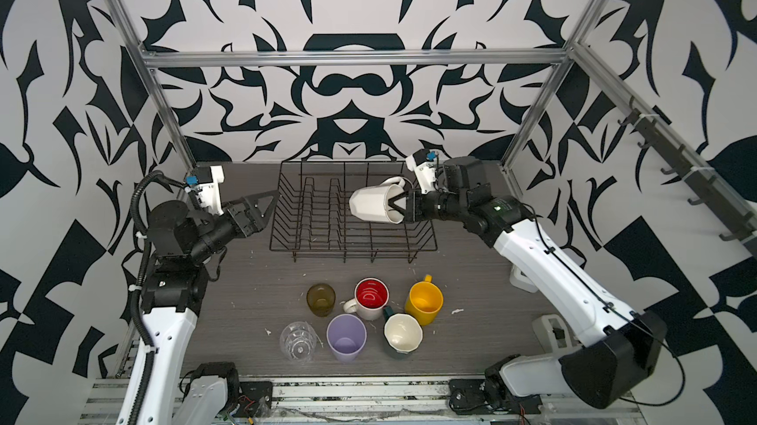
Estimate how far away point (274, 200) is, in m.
0.627
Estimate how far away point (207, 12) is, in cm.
86.8
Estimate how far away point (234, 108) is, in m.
1.107
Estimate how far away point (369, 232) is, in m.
1.024
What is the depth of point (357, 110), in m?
1.110
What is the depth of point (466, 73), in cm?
101.9
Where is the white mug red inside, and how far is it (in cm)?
(372, 294), 89.7 cm
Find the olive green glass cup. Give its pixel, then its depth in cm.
(320, 298), 89.2 cm
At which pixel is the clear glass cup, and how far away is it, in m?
(298, 339), 0.836 m
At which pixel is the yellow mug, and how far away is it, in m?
(424, 298), 0.882 m
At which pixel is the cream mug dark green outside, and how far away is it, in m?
(403, 334), 0.842 m
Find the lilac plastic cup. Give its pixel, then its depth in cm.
(346, 333), 73.3 cm
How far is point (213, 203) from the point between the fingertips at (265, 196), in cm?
11.1
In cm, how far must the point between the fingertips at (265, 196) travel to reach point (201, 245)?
16.4
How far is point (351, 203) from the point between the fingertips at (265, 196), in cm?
19.7
